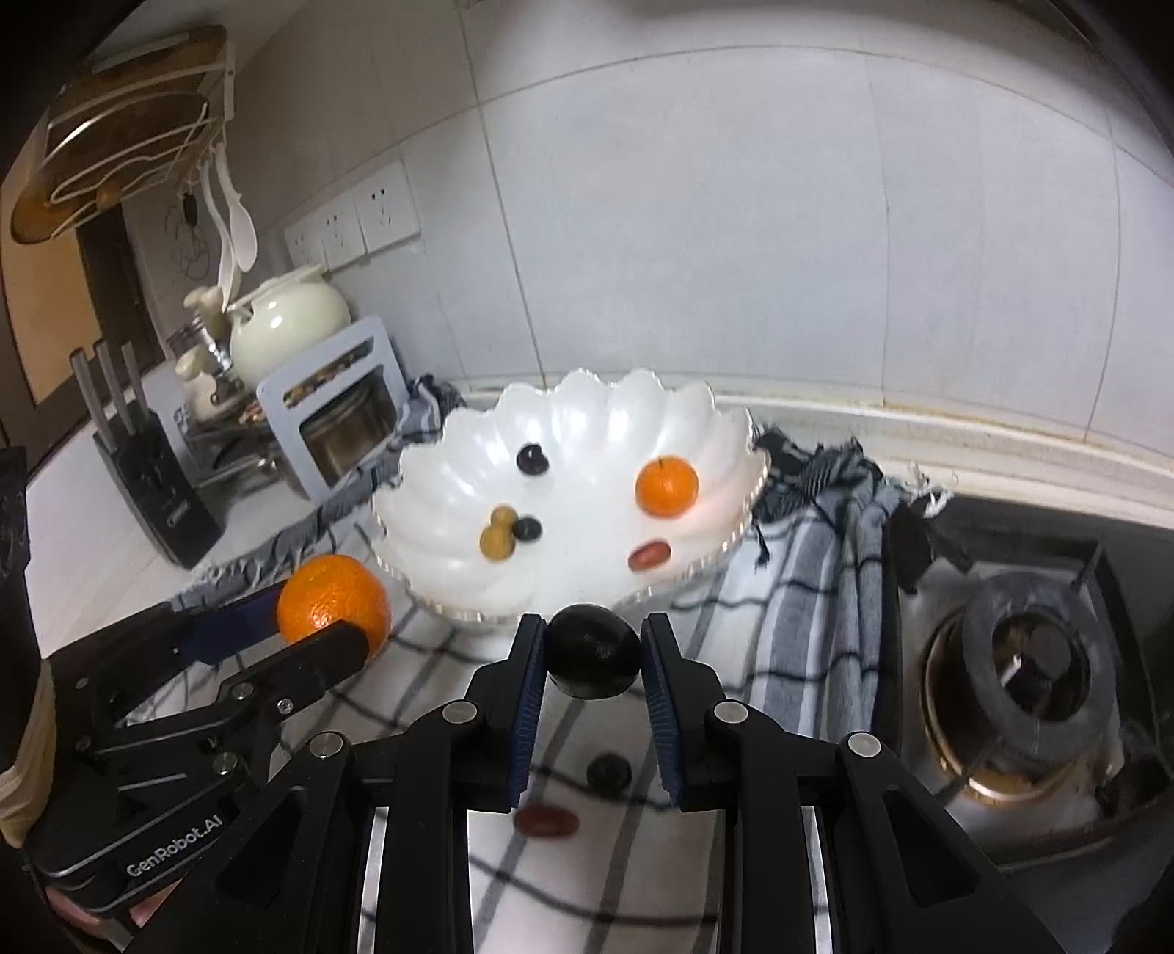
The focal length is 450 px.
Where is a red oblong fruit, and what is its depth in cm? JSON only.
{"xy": [545, 820], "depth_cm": 17.5}
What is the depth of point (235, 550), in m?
0.432
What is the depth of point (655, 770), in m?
0.195
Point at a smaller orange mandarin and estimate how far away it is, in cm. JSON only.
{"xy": [666, 486], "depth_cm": 31.8}
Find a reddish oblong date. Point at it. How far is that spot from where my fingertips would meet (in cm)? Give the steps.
Where the fingertips would meet: pixel (598, 629), depth ≈ 12.9 cm
Reddish oblong date: pixel (650, 555), depth ≈ 29.1 cm
Forward = object depth - fingertip depth = 29.1 - 12.9 = 16.2 cm
Right of the fingertips ≈ 3.5 cm
Down from the fingertips ≈ -0.4 cm
Distance = sqrt(forward^2 + right^2 + down^2) = sqrt(16.2^2 + 3.5^2 + (-0.4)^2) = 16.6 cm
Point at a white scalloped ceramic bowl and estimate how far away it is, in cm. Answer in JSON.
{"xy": [439, 456], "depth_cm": 37.7}
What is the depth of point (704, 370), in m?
0.396
